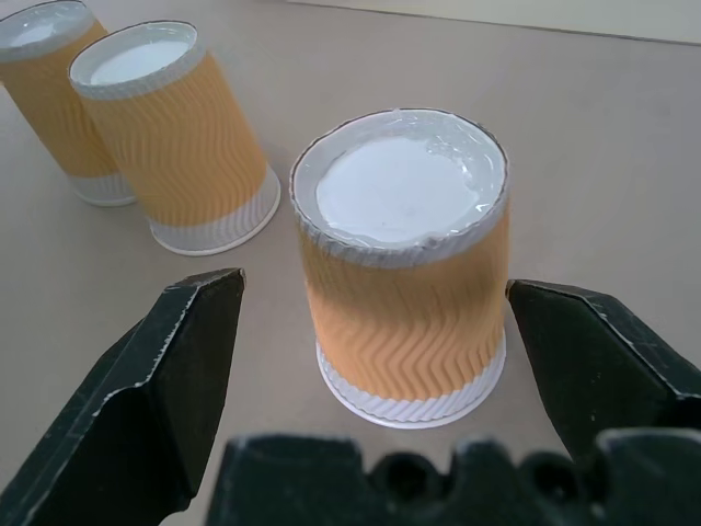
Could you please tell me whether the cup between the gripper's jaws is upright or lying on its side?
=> The cup is standing upright.
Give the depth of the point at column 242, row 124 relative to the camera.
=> 19.8 centimeters.
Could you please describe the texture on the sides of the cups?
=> The sides have a wavy, zigzag ribbed texture.
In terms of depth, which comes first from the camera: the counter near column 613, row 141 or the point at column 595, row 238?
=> The point at column 595, row 238.
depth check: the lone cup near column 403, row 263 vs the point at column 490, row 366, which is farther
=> The point at column 490, row 366.
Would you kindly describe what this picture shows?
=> A dark gripper is positioned around an orange and white paper cup on a plain light surface, with two similar cups standing to the left.
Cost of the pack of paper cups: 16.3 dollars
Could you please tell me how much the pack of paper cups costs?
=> 16.3 dollars
